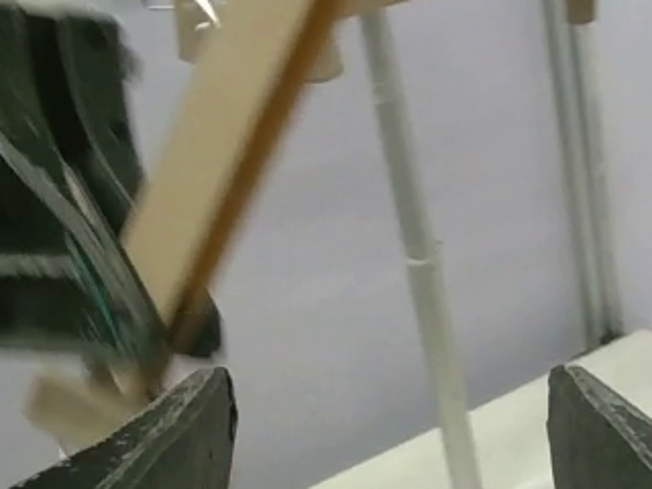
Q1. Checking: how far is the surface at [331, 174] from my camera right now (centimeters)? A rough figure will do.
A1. 85cm

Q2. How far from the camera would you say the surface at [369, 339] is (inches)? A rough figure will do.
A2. 36in

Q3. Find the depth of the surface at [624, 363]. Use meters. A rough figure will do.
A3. 0.91m

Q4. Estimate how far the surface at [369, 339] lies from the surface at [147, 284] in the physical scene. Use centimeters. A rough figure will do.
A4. 70cm

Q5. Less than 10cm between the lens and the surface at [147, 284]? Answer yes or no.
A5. no

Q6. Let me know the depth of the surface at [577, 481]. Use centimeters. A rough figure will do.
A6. 12cm

